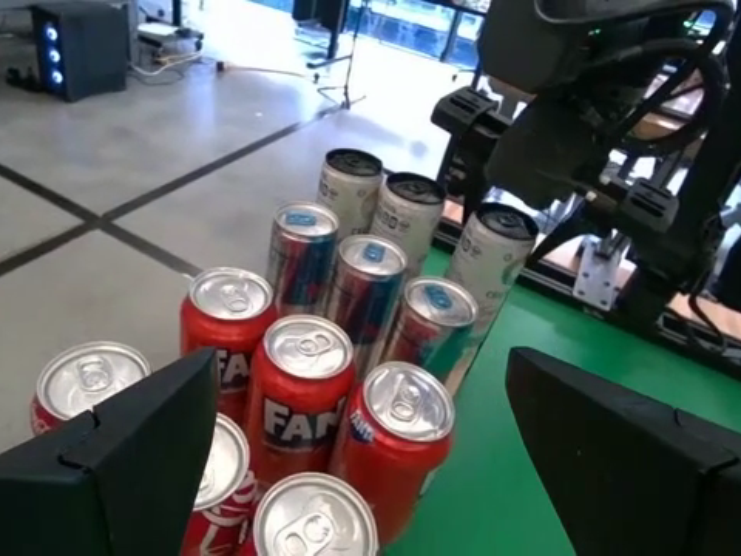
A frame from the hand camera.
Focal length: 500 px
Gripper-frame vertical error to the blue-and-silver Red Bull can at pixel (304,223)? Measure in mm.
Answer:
36 mm down.
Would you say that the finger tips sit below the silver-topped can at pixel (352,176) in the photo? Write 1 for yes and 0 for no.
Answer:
1.
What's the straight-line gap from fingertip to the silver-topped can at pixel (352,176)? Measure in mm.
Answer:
About 348 mm.
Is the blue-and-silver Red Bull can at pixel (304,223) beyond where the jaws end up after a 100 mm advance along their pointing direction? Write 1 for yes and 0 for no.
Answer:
1
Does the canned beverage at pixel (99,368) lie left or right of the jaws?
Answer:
Left.
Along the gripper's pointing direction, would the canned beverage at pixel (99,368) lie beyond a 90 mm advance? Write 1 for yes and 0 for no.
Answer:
1
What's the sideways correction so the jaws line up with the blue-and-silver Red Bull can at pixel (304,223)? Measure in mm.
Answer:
22 mm left.
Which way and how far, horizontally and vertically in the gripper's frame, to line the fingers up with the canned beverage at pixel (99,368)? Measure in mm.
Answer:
124 mm left, then 74 mm down.
